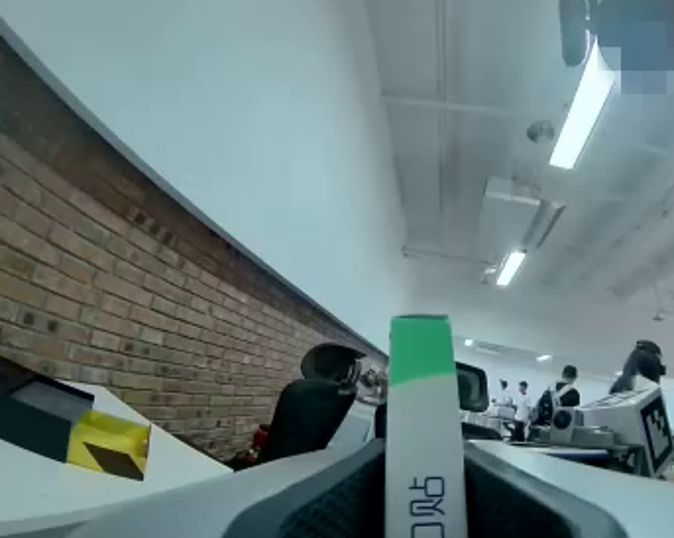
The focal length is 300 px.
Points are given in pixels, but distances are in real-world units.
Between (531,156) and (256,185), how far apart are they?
2383 millimetres

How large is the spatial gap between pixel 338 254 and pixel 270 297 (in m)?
0.680

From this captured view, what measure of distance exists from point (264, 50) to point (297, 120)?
397mm

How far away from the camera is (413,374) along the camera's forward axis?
97 millimetres

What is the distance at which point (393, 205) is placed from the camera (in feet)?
11.098

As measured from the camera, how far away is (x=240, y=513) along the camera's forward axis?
59 millimetres

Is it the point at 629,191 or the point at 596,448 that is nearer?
the point at 596,448

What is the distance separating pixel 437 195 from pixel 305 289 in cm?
220.2

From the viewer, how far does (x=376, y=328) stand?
353.2cm

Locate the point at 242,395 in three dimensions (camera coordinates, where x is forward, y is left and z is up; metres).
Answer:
(1.629, 0.556, -0.702)

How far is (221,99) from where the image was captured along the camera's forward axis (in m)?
1.016

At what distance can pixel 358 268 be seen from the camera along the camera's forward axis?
2685 millimetres

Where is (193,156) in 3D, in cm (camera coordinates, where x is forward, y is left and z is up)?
(98.3, 49.1, 37.7)

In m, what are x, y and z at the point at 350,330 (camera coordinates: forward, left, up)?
(2.897, -0.124, -0.606)

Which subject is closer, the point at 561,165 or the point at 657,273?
the point at 561,165

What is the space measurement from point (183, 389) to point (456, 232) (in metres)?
3.611

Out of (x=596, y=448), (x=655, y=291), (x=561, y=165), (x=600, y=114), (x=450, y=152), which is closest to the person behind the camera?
(x=596, y=448)

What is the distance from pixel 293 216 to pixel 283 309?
0.634m

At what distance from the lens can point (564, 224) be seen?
2.847 m

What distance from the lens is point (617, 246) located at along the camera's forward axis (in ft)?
8.830

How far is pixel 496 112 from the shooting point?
202.7cm

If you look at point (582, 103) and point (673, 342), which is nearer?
point (582, 103)

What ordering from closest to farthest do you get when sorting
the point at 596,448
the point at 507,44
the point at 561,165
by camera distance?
the point at 596,448, the point at 507,44, the point at 561,165
